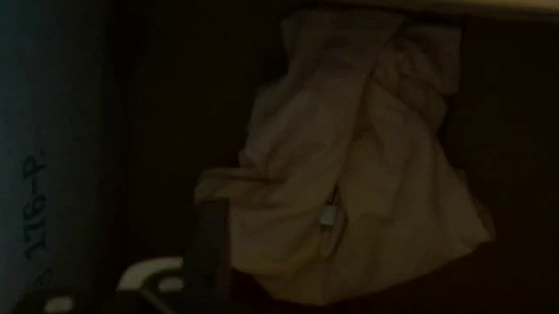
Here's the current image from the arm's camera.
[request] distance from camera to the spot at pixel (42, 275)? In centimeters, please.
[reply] 43.8 centimeters.
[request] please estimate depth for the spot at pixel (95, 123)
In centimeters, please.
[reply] 49.1 centimeters.
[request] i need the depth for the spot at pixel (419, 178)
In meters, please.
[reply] 0.514 meters.
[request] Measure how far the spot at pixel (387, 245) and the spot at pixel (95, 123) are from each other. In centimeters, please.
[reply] 25.8 centimeters.
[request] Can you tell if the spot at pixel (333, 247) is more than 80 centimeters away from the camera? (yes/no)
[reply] No.
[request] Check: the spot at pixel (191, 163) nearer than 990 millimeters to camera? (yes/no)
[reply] Yes.
